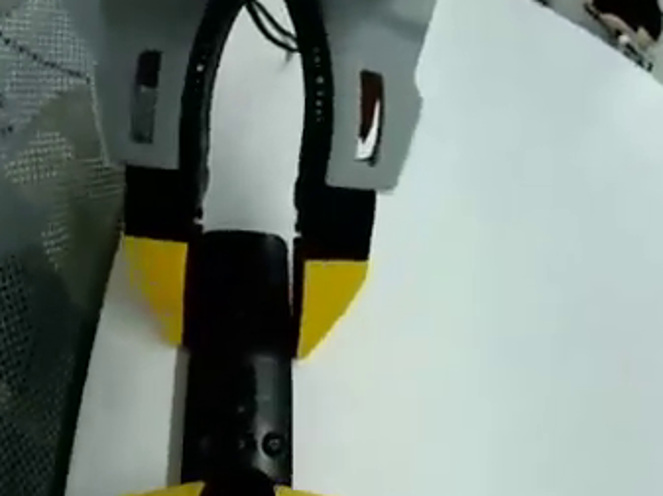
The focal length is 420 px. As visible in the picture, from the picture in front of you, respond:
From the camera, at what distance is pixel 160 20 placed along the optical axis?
0.319 feet

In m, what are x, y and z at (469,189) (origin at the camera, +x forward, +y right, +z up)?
(0.248, 0.087, 0.036)

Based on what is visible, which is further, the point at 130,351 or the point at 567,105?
the point at 567,105

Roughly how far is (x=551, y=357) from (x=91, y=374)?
22.4 centimetres

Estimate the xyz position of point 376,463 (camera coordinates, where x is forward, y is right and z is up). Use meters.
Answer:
(0.148, 0.022, -0.083)

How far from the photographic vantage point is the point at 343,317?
17.9 cm

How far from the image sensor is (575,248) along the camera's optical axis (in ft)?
0.82

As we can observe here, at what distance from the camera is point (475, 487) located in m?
0.15

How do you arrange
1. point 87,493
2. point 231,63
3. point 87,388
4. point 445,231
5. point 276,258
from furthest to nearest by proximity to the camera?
point 231,63, point 445,231, point 276,258, point 87,388, point 87,493

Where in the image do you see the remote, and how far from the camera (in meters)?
(244, 412), 0.138 meters

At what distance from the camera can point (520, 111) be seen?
1.086 ft

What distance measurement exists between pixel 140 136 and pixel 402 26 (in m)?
0.09

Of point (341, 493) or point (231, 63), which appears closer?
point (341, 493)

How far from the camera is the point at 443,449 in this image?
6.19 inches

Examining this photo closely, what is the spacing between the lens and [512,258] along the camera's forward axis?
226 millimetres

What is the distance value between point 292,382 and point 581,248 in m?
0.22

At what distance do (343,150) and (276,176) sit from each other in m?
0.10

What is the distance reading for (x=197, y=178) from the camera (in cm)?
13.1
